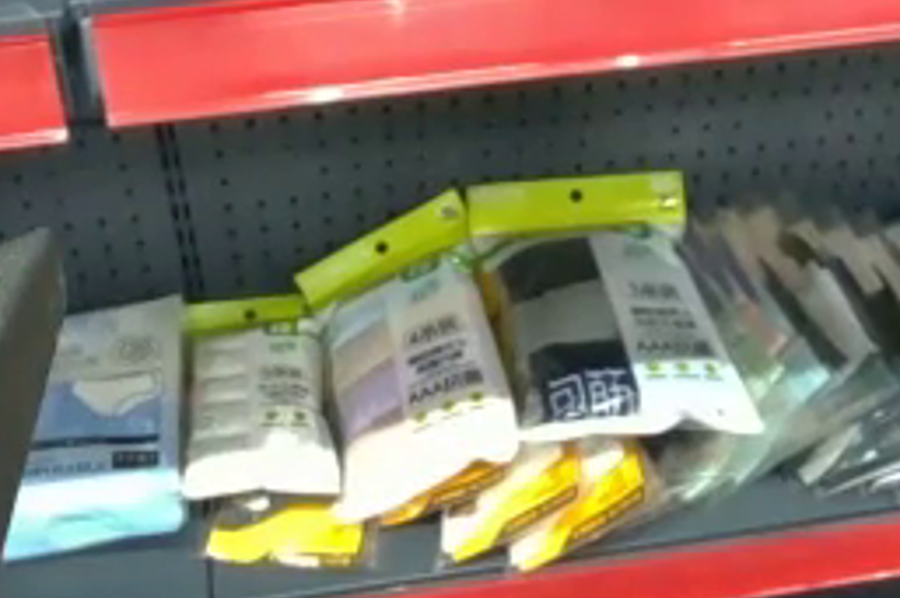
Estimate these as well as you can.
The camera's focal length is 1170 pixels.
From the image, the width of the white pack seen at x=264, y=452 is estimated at 8.8 centimeters.
